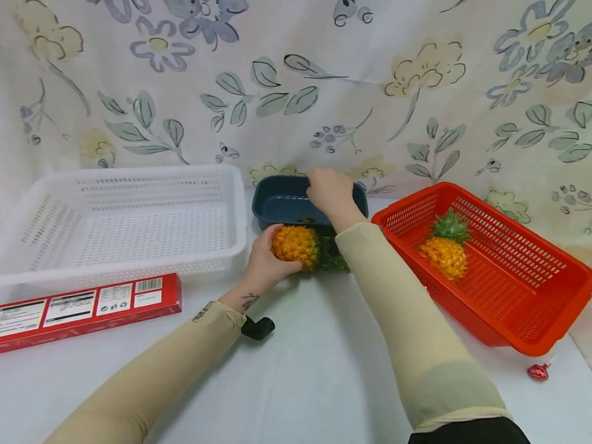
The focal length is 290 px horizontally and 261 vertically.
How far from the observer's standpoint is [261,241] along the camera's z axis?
497 mm

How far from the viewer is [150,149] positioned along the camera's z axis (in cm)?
67.3

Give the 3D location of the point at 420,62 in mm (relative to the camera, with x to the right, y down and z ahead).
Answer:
(204, -292, 453)

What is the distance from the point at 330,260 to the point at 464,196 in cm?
35.0

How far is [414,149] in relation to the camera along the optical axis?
0.59 m

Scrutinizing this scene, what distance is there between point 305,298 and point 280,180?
13.17 inches

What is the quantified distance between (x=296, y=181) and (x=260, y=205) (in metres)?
0.11

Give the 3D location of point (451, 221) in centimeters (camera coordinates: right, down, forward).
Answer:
(32.3, -0.1, 56.4)

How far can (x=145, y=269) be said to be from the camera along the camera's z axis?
51.7cm

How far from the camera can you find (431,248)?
0.50 m

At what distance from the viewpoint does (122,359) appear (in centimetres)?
43.4

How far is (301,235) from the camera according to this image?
1.703 feet

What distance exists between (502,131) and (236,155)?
1.888 feet

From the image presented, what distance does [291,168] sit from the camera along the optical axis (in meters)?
0.67

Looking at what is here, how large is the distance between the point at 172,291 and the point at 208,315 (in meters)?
0.14

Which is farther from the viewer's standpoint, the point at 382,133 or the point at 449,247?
the point at 382,133

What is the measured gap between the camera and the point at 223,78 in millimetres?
517

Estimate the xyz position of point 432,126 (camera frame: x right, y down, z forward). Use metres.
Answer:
(0.269, -0.210, 0.539)

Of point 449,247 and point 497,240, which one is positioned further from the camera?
point 497,240

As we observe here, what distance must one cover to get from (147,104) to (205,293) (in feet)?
1.31

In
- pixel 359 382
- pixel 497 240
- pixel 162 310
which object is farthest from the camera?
pixel 497 240

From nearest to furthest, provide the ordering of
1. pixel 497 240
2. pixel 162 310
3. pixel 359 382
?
pixel 359 382 < pixel 162 310 < pixel 497 240

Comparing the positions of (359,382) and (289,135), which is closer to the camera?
(359,382)
